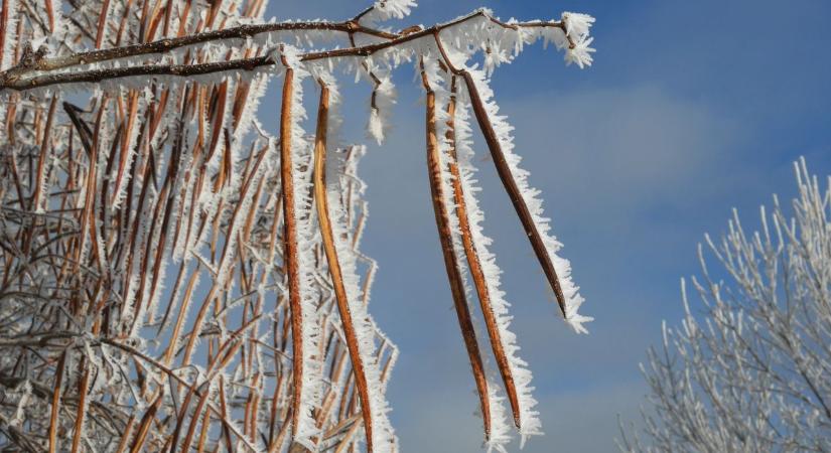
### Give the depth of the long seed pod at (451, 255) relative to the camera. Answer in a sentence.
The z-distance from the camera to the long seed pod at (451, 255) is 105.4 centimeters.

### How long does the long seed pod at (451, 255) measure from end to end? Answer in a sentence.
In the real world, the longest dimension of the long seed pod at (451, 255) is about 33.0 centimeters.

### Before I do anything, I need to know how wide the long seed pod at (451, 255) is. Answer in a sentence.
Measured across, the long seed pod at (451, 255) comes to 0.8 centimeters.

